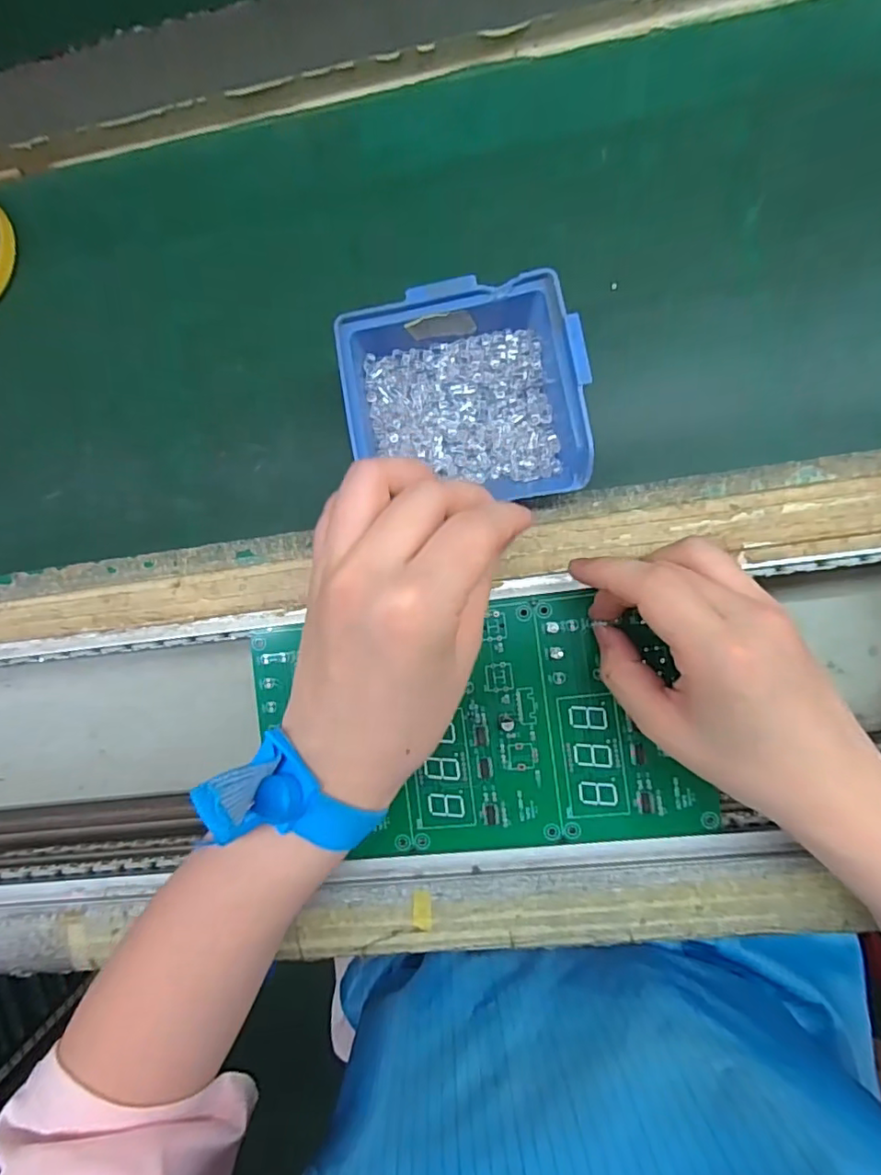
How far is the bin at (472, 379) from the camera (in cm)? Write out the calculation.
Edge pixels: (340, 382), (591, 382)
True size ≈ 12.0 cm
Size in the image = 591 − 340 = 251 px
Focal length ≈ 570 px
Depth = focal length × true size ÷ size in the image = 570 × 12.0 ÷ 251 = 27.3 cm
